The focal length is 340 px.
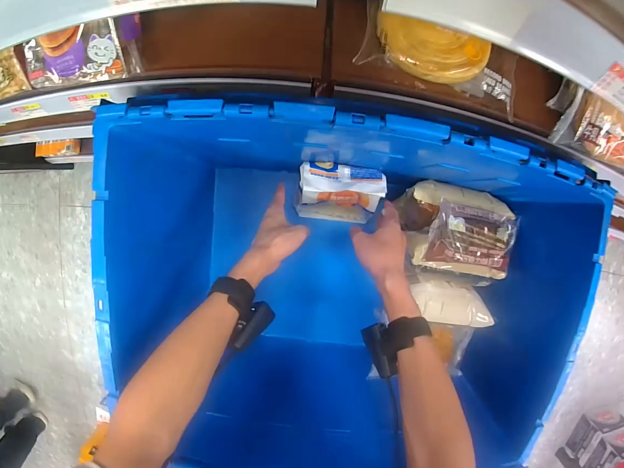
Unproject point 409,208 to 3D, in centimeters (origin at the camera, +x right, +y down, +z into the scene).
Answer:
(16.1, -4.3, 53.2)

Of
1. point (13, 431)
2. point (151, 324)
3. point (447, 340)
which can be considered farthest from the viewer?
point (13, 431)

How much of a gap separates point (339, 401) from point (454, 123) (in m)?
0.428

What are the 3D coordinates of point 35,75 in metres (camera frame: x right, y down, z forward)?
(-0.289, -0.187, 0.241)

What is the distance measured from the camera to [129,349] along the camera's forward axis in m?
0.335

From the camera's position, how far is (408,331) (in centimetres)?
34.8

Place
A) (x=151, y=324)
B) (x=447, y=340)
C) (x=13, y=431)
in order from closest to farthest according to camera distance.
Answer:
(x=151, y=324) < (x=447, y=340) < (x=13, y=431)

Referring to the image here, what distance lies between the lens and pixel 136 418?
0.735 feet

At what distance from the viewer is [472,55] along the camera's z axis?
267 millimetres

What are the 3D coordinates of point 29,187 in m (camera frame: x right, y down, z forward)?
(-1.158, -0.227, 1.021)

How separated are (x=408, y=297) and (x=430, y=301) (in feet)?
0.494

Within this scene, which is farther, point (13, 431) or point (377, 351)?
point (13, 431)

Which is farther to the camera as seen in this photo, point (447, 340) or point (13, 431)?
point (13, 431)

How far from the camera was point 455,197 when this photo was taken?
1.590 feet

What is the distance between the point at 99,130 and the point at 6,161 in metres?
0.965

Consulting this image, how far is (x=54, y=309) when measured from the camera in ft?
3.582

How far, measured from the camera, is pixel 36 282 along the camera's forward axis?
1.075 meters

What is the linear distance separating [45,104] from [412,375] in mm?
547

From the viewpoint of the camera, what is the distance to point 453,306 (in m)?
0.503

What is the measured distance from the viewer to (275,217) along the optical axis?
0.437 metres

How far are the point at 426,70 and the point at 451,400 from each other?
1.080 ft

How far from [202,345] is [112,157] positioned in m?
0.209

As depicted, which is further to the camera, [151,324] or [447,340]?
[447,340]
